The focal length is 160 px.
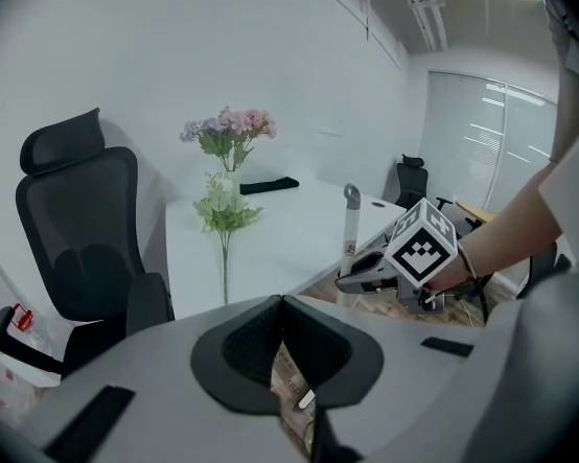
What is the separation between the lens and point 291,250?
346 mm

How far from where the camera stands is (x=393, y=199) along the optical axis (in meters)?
2.073

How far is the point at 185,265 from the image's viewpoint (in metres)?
0.266

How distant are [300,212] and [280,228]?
0.127m

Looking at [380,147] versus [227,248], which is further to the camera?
[380,147]

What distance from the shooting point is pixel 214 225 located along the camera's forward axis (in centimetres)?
35.3

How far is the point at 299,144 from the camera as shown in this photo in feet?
2.605

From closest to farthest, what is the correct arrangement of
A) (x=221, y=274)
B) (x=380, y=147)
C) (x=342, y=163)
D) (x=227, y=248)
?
(x=221, y=274)
(x=227, y=248)
(x=342, y=163)
(x=380, y=147)

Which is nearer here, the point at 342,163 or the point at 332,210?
the point at 332,210

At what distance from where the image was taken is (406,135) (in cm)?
163.8

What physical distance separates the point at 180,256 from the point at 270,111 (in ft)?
2.300

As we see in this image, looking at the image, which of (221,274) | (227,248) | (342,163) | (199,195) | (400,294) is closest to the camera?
(400,294)

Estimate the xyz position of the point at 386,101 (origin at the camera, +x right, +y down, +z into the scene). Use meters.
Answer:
(0.962, -1.231, 1.111)

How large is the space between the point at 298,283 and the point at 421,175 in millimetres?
2315

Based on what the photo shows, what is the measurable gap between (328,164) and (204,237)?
94.7 cm

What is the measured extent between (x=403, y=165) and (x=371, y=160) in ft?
2.383

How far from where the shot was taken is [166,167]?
465 mm

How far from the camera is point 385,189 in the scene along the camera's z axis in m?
1.938

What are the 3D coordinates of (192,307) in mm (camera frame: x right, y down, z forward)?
(-139, 114, 197)

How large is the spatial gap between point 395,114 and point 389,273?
80.44 inches

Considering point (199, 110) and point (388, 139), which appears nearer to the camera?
point (199, 110)

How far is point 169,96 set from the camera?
13.56 inches

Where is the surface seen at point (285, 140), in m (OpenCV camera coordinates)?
(-0.015, -0.467, 0.732)
